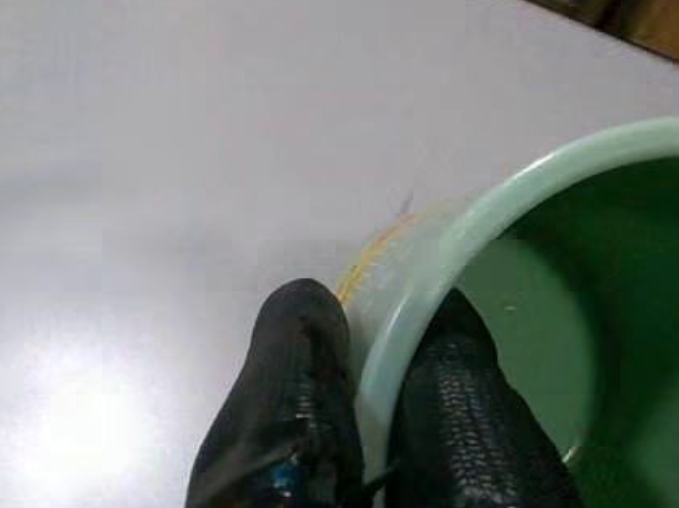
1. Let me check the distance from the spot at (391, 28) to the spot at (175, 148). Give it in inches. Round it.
Approximately 7 inches.
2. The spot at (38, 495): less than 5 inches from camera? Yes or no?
No.
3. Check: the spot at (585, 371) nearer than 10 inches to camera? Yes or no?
Yes.
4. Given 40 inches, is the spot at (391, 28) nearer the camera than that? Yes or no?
Yes.
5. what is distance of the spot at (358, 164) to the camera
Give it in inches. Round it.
Depth: 12 inches.
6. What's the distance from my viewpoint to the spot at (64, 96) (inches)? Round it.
Depth: 11 inches.
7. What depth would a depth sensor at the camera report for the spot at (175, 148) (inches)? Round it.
Maybe 11 inches.
